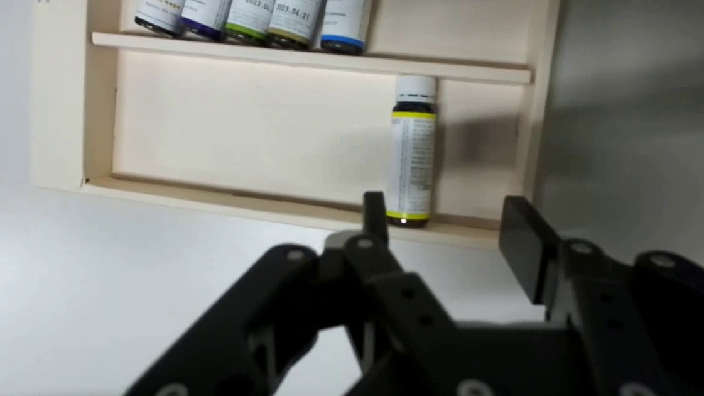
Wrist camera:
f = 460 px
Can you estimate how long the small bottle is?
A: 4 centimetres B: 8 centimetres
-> B
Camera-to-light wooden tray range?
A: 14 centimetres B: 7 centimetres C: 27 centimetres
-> C
